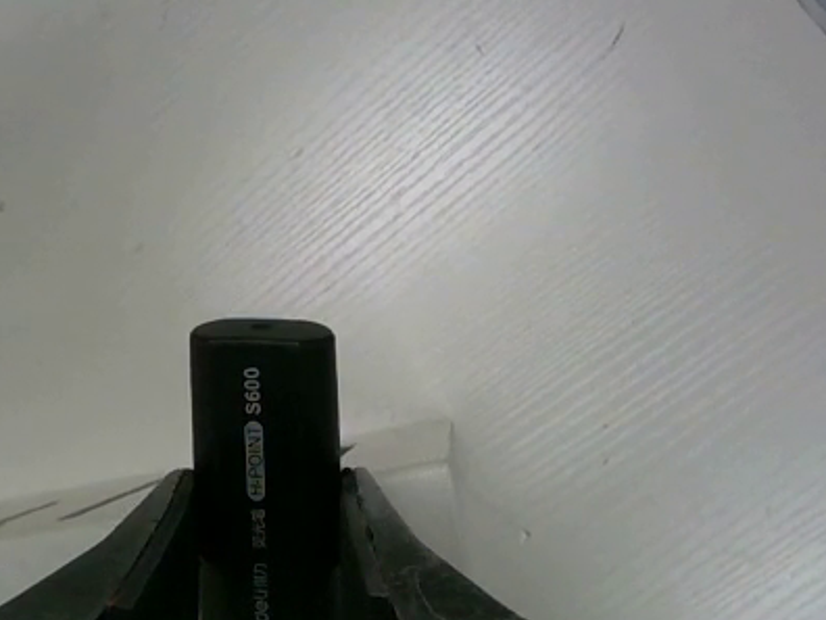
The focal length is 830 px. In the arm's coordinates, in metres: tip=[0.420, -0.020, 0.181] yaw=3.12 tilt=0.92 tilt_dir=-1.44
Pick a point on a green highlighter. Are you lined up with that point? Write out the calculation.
Green highlighter: pixel (261, 566)
Where the gripper would land if lowered straight down: (273, 488)
Gap right in the picture ~ 0.001 m
Gap up in the picture ~ -0.012 m
Picture right, in the arm's axes = (cos(yaw), sin(yaw)) = (cos(3.12), sin(3.12)) = (-1.000, 0.022)
Picture up, in the arm's axes = (-sin(yaw), cos(yaw)) = (-0.022, -1.000)
Move = gap right * picture right + gap up * picture up = 0.001 * (-1.000, 0.022) + (-0.012) * (-0.022, -1.000) = (-0.001, 0.012) m
New position = tip + move = (0.420, -0.020) + (-0.001, 0.012) = (0.419, -0.008) m
Distance to move = sqrt((-0.001)**2 + 0.012**2) = 0.012 m
Lined up (within 0.02 m)? 0.012 < 0.02, so yes
